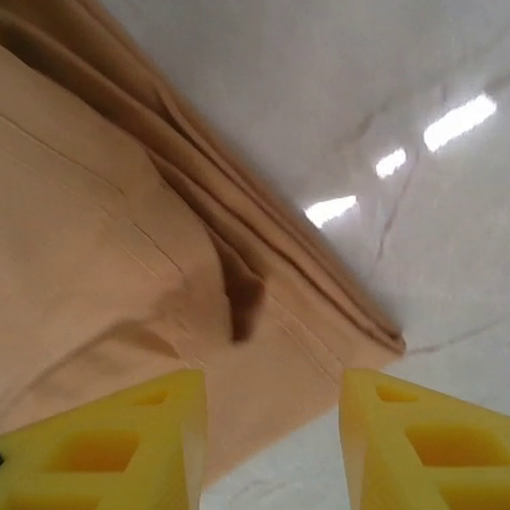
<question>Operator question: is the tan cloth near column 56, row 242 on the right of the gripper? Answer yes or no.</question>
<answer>No</answer>
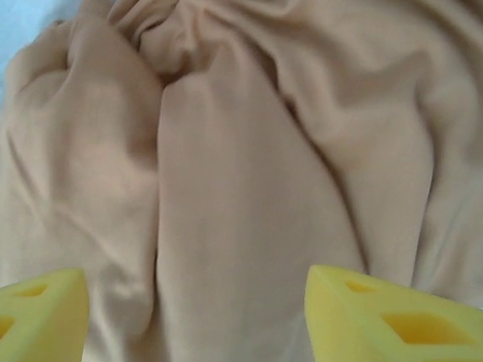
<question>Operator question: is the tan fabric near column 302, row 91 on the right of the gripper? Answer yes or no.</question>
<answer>Yes</answer>
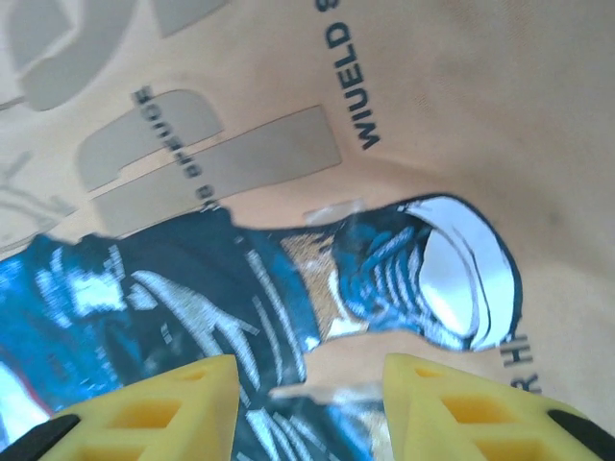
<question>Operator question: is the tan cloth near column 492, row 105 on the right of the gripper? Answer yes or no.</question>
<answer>Yes</answer>
